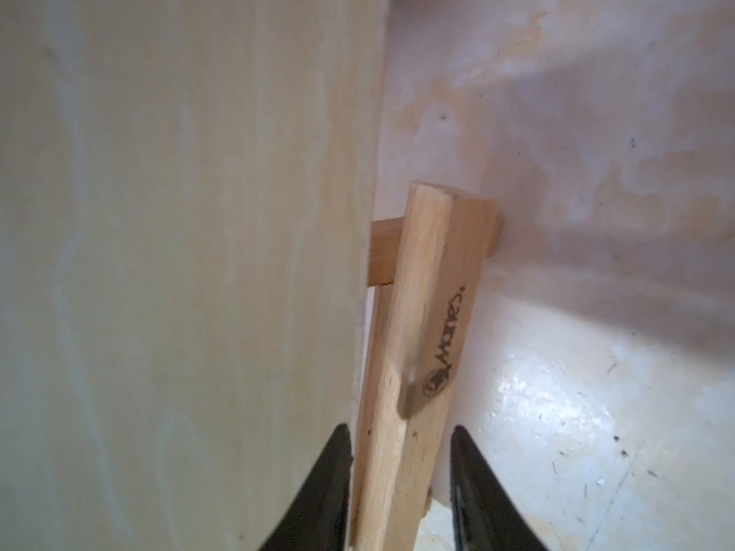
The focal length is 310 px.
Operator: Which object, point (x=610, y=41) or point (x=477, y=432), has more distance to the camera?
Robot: point (x=477, y=432)
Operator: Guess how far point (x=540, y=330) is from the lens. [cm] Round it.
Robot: 12
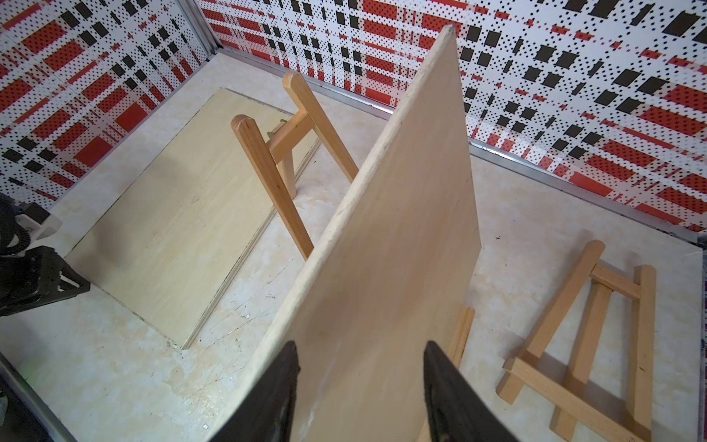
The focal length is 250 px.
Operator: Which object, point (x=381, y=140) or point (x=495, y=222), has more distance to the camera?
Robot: point (x=495, y=222)
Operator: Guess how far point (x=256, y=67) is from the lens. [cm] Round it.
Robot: 65
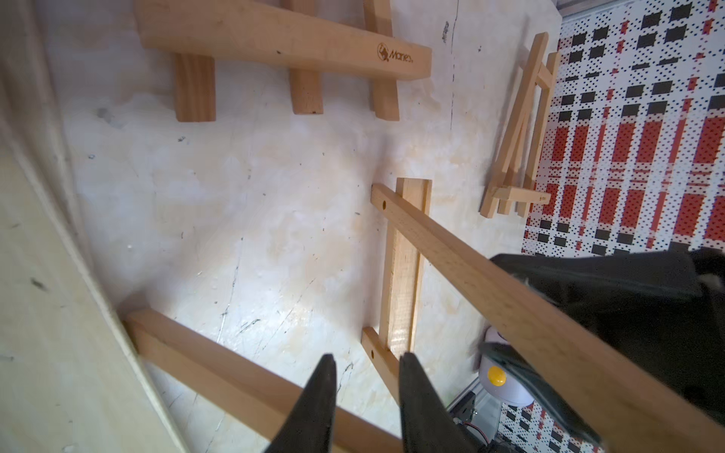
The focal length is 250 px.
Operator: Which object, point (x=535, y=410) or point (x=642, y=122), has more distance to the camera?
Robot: point (x=535, y=410)
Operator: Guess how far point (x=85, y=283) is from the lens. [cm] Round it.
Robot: 12
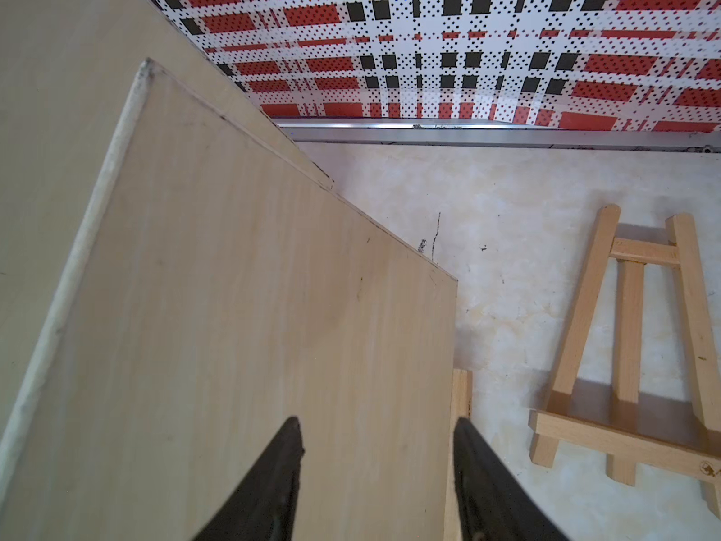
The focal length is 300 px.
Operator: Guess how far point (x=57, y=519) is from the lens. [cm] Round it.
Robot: 9
